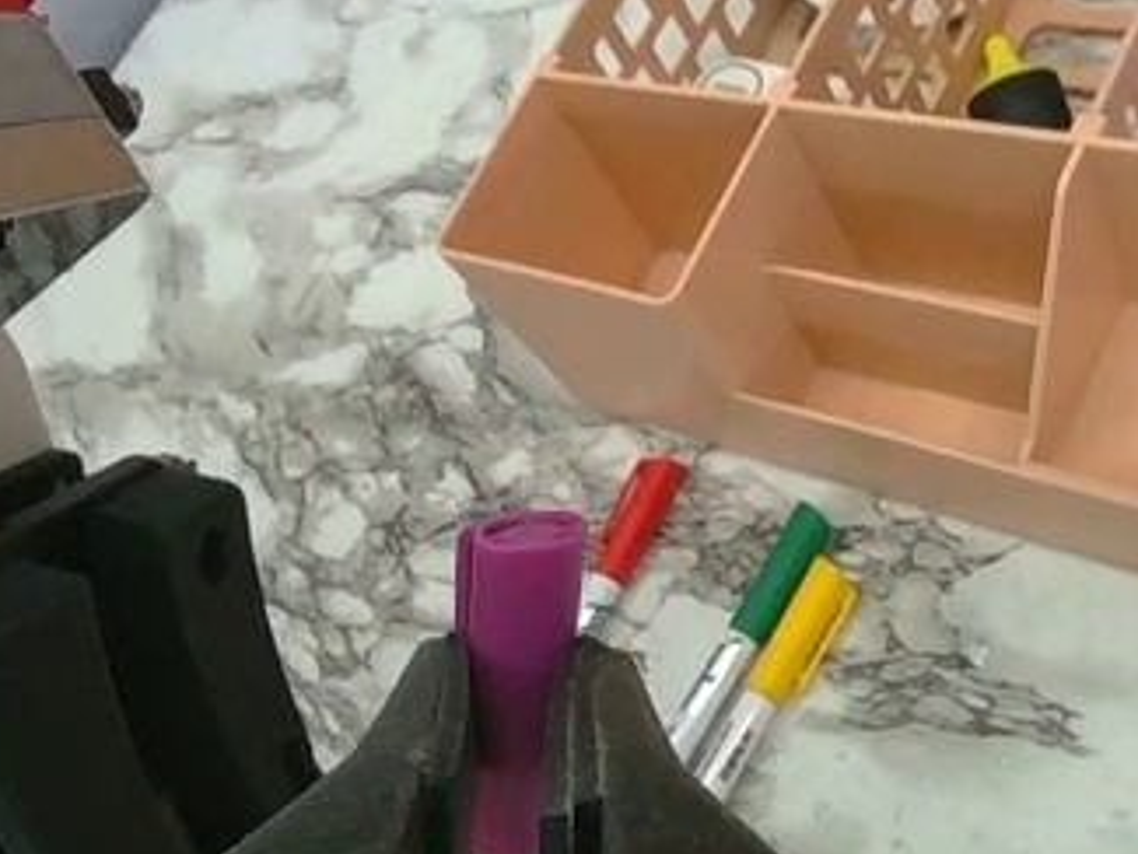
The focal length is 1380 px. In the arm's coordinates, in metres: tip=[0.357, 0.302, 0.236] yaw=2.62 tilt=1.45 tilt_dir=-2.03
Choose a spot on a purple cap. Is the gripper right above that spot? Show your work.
Purple cap: at (523, 558)
Where the gripper would land: (524, 672)
Offset right in the picture ≈ 0.008 m
Offset up in the picture ≈ 0.004 m
Picture right, in the arm's axes = (cos(yaw), sin(yaw)) = (cos(2.62), sin(2.62)) = (-0.867, 0.498)
Picture up, in the arm's axes = (-sin(yaw), cos(yaw)) = (-0.498, -0.867)
Move = offset right * picture right + offset up * picture up = 0.008 * (-0.867, 0.498) + 0.004 * (-0.498, -0.867) = (-0.009, 0.001) m
New position = tip + move = (0.357, 0.302) + (-0.009, 0.001) = (0.348, 0.303) m
Length of the move = sqrt((-0.009)^2 + 0.001^2) = 0.009 m
Lined up (within 0.02 m)? 0.009 < 0.02, so yes
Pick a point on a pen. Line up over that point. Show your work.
Pen: at (810, 533)
Where the gripper would land: (524, 672)
Offset right in the picture ≈ -0.021 m (measured parallel to the ground, though from here the point appears right of the landing spot)
Offset up in the picture ≈ 0.130 m
Picture right, in the arm's axes = (cos(yaw), sin(yaw)) = (cos(2.62), sin(2.62)) = (-0.867, 0.498)
Picture up, in the arm's axes = (-sin(yaw), cos(yaw)) = (-0.498, -0.867)
Move = offset right * picture right + offset up * picture up = -0.021 * (-0.867, 0.498) + 0.130 * (-0.498, -0.867) = (-0.047, -0.123) m
New position = tip + move = (0.357, 0.302) + (-0.047, -0.123) = (0.310, 0.179) m
Length of the move = sqrt((-0.047)^2 + (-0.123)^2) = 0.132 m
Already lined up (within 0.02 m)? 0.132 >= 0.02, so no
